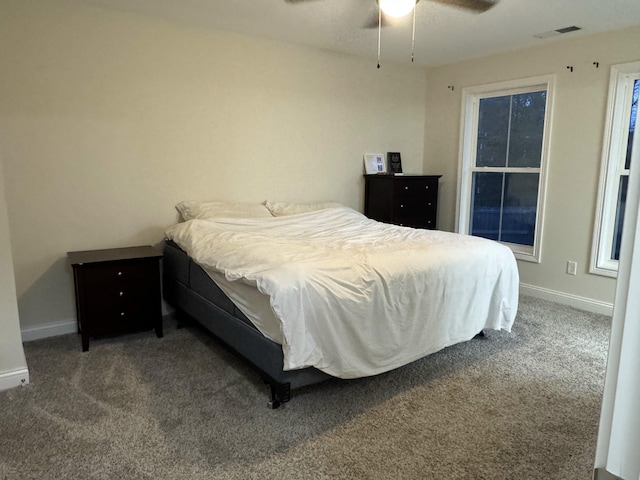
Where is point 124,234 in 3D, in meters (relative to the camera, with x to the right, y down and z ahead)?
(-1.57, -0.04, 3.52)

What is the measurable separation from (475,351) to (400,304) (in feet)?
3.12

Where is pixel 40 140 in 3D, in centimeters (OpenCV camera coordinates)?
(-198, -71, 312)

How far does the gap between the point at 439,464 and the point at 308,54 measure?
145 inches

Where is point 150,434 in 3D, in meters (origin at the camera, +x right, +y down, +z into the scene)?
(-0.81, 0.93, 2.09)

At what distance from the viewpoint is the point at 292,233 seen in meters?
3.56

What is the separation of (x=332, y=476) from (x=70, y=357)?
2.05 metres

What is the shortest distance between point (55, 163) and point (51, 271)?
80 cm

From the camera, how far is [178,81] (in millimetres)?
3602

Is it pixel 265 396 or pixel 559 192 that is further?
pixel 559 192

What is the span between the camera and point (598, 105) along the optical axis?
12.4 feet

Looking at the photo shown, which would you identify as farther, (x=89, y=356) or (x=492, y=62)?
(x=492, y=62)

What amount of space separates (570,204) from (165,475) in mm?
3907

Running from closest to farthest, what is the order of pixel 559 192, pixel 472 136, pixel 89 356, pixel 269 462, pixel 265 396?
pixel 269 462, pixel 265 396, pixel 89 356, pixel 559 192, pixel 472 136

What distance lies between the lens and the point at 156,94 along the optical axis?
3518 mm

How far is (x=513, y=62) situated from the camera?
4.33m

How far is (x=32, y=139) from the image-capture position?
10.1ft

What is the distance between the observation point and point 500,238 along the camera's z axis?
4844 millimetres

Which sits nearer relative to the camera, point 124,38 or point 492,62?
point 124,38

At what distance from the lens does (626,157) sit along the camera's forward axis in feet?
12.4

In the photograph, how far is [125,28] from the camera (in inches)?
131

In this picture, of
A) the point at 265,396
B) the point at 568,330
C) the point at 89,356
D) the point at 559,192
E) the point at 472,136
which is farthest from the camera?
the point at 472,136

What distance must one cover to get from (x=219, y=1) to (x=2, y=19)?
4.66 ft
